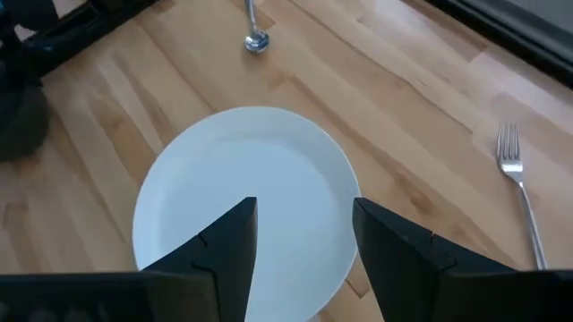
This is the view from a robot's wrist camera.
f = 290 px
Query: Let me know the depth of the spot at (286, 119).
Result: I'd estimate 36.9 centimeters.
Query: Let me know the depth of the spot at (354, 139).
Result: I'd estimate 37.3 centimeters.
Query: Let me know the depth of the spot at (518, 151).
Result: I'd estimate 33.8 centimeters.
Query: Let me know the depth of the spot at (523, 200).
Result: I'd estimate 31.9 centimeters.
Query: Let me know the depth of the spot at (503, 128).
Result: I'd estimate 35.2 centimeters.
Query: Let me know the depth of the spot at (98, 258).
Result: I'd estimate 35.8 centimeters.
